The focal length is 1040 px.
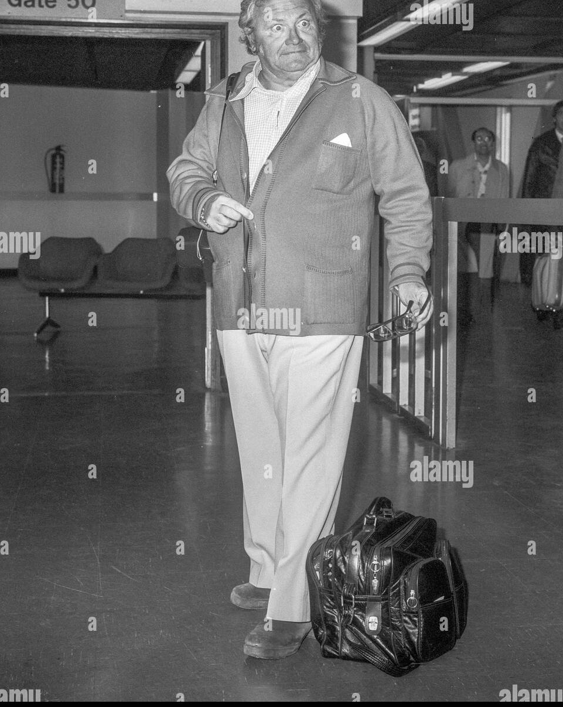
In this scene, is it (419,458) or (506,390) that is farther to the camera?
(506,390)

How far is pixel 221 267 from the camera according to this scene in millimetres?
2554

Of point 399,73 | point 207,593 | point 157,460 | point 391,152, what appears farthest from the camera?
point 399,73

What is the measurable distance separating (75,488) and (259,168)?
1.95 metres

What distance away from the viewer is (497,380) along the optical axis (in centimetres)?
635

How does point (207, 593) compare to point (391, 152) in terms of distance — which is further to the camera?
point (207, 593)

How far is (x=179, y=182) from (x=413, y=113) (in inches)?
460

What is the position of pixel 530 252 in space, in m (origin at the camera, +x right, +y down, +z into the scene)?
(2.22, -0.90, 9.27)

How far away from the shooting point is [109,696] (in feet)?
7.40

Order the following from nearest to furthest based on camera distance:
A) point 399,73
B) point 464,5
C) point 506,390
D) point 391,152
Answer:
point 391,152 < point 506,390 < point 464,5 < point 399,73

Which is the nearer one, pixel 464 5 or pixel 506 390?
pixel 506 390

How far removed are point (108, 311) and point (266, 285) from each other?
853 cm

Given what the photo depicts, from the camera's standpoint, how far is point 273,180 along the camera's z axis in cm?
243

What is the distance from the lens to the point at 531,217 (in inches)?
156

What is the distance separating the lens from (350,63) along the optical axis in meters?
5.84

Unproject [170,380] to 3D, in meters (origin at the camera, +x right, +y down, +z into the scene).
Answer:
(-0.70, 0.17, 6.53)

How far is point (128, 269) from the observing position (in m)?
8.60

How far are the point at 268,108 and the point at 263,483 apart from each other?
939mm

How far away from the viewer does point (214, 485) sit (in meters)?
4.09

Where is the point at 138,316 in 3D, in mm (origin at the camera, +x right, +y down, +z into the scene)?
(-1429, -372, 10364)

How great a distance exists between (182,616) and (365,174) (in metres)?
1.23

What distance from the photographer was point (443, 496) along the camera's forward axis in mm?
3911

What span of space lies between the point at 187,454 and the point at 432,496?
3.96ft
